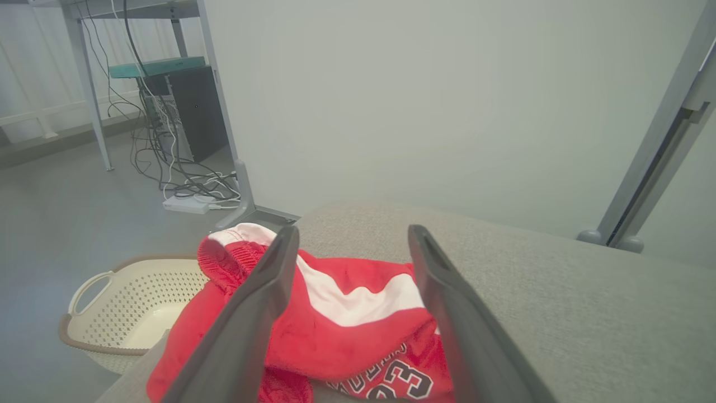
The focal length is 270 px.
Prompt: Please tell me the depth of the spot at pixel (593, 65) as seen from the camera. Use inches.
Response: 16.9 inches

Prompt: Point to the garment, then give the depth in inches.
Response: (346, 324), 8.0 inches

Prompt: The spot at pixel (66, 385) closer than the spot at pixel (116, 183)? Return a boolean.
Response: True

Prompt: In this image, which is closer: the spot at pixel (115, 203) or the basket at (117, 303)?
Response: The basket at (117, 303)

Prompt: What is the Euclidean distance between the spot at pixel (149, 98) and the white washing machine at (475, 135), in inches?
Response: There isn't a white washing machine in this view.

